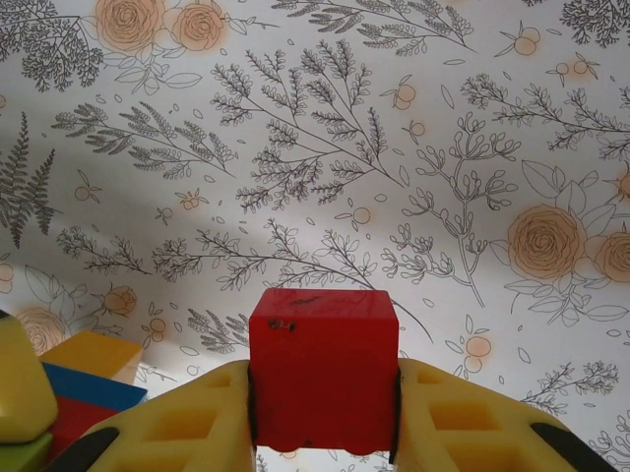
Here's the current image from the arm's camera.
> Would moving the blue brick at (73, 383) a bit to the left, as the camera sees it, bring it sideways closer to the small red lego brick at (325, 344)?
No
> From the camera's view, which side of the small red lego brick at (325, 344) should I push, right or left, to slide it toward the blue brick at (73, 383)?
Right
